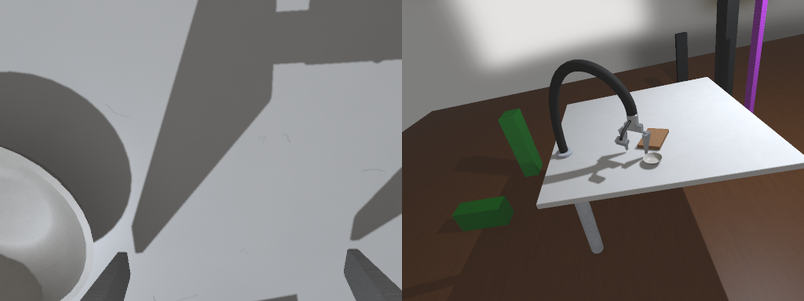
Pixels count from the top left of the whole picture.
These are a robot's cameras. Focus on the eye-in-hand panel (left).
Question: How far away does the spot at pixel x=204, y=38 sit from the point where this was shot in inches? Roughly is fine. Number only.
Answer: 5

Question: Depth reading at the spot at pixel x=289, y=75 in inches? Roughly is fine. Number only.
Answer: 5

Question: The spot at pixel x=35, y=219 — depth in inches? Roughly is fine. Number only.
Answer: 6

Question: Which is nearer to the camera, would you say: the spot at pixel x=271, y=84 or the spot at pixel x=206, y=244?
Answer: spot at pixel x=271, y=84

